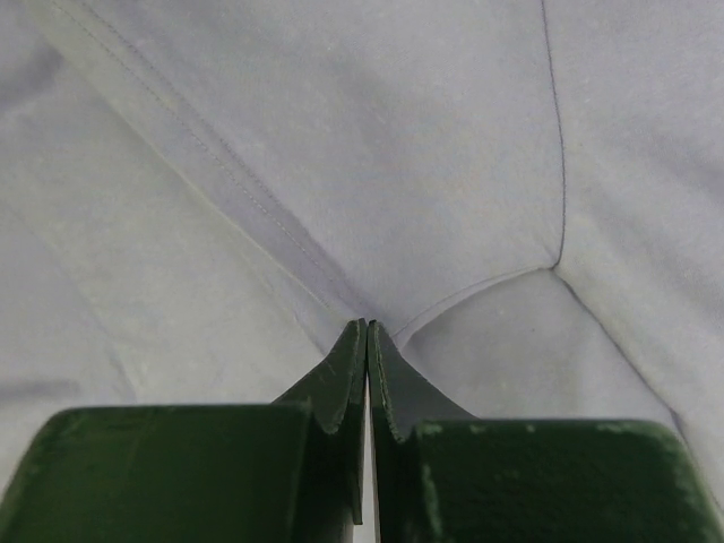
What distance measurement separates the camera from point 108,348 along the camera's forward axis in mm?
218

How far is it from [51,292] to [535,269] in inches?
8.87

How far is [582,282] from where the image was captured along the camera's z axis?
0.565 ft

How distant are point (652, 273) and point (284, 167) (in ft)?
0.48

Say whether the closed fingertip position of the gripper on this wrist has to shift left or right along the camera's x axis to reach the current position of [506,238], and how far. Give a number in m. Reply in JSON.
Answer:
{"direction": "right", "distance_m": 0.053}

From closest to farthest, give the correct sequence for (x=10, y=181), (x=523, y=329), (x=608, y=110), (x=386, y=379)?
(x=386, y=379) < (x=608, y=110) < (x=523, y=329) < (x=10, y=181)

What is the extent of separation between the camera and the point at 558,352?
0.592 feet

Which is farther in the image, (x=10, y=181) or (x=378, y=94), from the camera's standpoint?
(x=10, y=181)

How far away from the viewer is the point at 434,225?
0.17 meters

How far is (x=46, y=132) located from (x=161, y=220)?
0.211 feet

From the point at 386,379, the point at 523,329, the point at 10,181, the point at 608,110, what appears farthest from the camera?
the point at 10,181

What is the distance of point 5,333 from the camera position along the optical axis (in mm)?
225

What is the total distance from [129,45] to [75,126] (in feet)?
0.15

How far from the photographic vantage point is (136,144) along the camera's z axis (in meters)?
0.19

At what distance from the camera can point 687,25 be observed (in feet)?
0.50

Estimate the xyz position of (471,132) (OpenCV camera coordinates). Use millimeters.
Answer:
(37, -54, 164)

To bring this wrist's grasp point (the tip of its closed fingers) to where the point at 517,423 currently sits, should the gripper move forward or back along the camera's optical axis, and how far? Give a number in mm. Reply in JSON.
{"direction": "back", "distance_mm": 116}

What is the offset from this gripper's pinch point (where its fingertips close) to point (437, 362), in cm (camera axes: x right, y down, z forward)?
(2.9, 1.7, 3.7)

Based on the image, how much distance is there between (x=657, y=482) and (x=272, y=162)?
0.17 metres

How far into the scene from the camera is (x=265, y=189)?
17.5cm

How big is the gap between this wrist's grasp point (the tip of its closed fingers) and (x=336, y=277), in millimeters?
33

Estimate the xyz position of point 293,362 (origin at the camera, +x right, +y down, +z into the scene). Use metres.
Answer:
(-0.036, 0.039, 0.205)

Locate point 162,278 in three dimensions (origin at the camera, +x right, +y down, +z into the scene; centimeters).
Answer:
(-9.7, 0.0, 20.5)

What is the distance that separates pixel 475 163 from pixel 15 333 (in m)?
0.24

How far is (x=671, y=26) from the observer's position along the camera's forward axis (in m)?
0.15

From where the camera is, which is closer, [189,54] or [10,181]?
[189,54]
